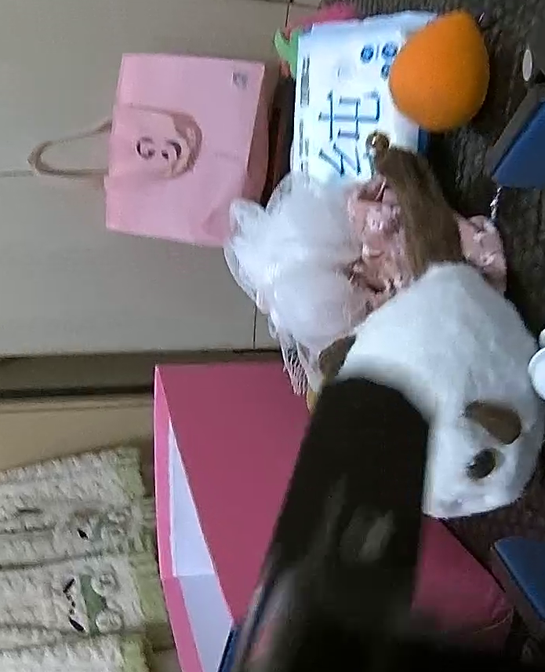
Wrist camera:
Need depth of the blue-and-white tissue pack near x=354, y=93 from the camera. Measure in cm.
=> 26.3 centimetres
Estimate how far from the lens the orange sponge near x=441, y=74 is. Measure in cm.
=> 20.6 centimetres
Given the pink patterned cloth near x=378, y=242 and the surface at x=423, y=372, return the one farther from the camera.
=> the pink patterned cloth near x=378, y=242
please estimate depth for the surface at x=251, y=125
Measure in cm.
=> 90.8 centimetres
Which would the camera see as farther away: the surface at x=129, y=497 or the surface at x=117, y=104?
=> the surface at x=129, y=497
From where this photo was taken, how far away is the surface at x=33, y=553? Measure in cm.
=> 104.9 centimetres
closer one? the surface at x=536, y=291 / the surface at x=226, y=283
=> the surface at x=536, y=291
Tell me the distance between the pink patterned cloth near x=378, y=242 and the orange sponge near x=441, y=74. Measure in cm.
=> 7.3 centimetres
